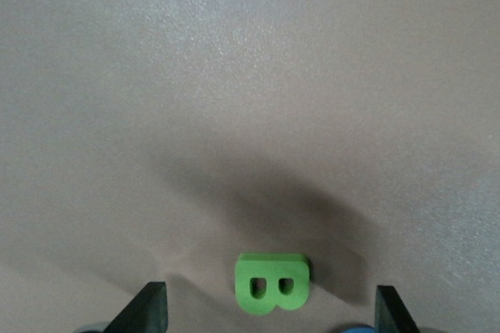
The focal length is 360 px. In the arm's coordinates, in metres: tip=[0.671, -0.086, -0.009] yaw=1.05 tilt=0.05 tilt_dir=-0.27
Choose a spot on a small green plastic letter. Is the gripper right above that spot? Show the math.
Small green plastic letter: at (269, 280)
Where the gripper would land: (271, 301)
Offset right in the image ≈ 0.000 m
Offset up in the image ≈ 0.018 m
Image right, in the arm's axes = (cos(yaw), sin(yaw)) = (cos(1.05), sin(1.05)) = (0.498, 0.867)
Image up, in the arm's axes = (-sin(yaw), cos(yaw)) = (-0.867, 0.498)
Move = offset right × image right + offset up × image up = 0.000 × (0.498, 0.867) + 0.018 × (-0.867, 0.498) = (-0.016, 0.009) m
New position = tip + move = (0.671, -0.086) + (-0.016, 0.009) = (0.655, -0.077) m
Length of the move = √((-0.016)² + 0.009²) = 0.018 m
Lined up (within 0.02 m)? 0.018 < 0.02, so yes
